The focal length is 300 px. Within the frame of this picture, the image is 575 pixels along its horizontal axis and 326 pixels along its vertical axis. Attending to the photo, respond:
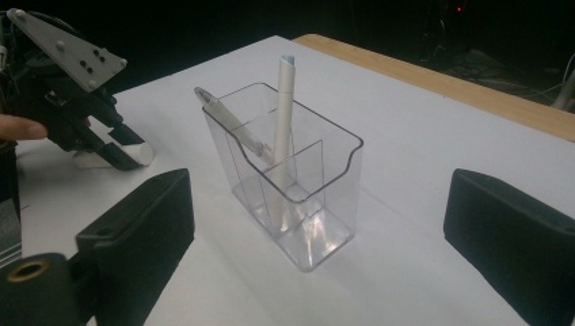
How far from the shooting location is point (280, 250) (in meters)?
0.25

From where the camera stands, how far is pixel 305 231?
19.9cm

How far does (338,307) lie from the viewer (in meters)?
0.21

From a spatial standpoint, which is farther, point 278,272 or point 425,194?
point 425,194

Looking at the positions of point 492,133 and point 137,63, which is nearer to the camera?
point 492,133

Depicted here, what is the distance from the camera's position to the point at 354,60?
56.8 cm

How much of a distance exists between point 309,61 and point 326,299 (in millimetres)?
430

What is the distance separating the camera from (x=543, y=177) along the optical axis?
0.29 metres

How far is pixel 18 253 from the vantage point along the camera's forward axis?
1.12 metres

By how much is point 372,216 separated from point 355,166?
0.09 metres

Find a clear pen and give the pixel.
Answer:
[224,112]

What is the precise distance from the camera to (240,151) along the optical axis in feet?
0.70

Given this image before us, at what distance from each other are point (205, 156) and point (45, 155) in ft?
0.75

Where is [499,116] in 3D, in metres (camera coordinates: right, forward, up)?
(0.287, 0.395, 0.063)

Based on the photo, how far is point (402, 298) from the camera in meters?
0.21

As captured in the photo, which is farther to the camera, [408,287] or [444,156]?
[444,156]

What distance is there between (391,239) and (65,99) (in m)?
0.34

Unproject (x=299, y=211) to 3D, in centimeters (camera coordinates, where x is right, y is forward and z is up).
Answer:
(0.7, 18.1, -3.0)
